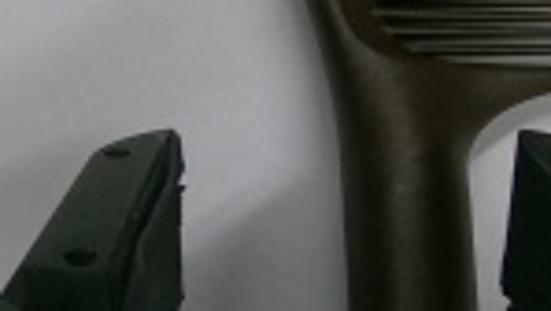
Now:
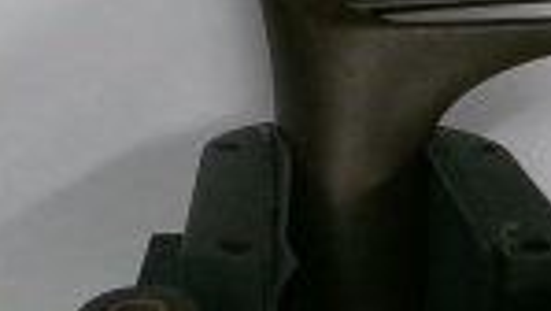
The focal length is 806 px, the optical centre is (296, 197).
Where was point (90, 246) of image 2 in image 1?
hidden
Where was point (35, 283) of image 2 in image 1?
hidden
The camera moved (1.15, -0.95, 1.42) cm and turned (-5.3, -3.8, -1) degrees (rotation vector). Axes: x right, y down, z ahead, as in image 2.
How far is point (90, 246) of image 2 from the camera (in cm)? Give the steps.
Match in image 1: hidden, so can't triangulate
Depth ≈ 11.0 cm
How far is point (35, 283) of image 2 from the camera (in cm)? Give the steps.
Match in image 1: hidden, so can't triangulate
Depth ≈ 10.9 cm
